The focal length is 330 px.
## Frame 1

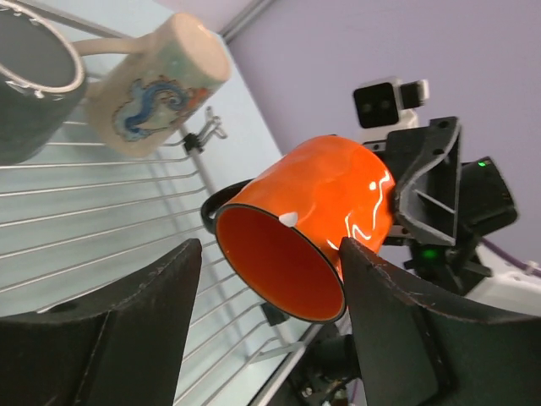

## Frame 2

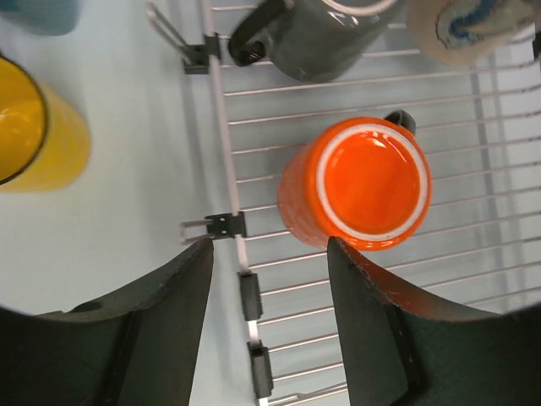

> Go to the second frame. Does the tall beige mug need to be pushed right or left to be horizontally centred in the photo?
left
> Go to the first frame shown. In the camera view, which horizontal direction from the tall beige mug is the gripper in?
right
